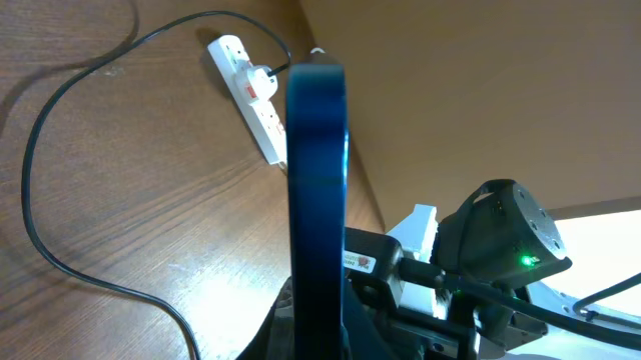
From where this photo was taken, how far away is the surface at (x=356, y=160) in centimeters? 91.1 cm.
Depth-wise, the surface at (x=104, y=223) or the surface at (x=206, y=193): which comes first? The surface at (x=104, y=223).
Compute the depth of the surface at (x=412, y=159) in camera coordinates. Use centimeters. 90.8 cm.
Looking at this photo, what's the depth of the surface at (x=334, y=23) in centimeters? 85.8 cm.
From the surface at (x=206, y=193), how far is the surface at (x=334, y=23) in centimeters? 65.3 cm.
distance from camera to the surface at (x=527, y=130) in centimeters? 78.8 cm.
Could you tell me how far apart the surface at (x=220, y=268) and the surface at (x=356, y=160) really are in centimeters? 58.6 cm.
Let me know the depth of the surface at (x=220, y=268). Use centimeters. 39.1 cm.
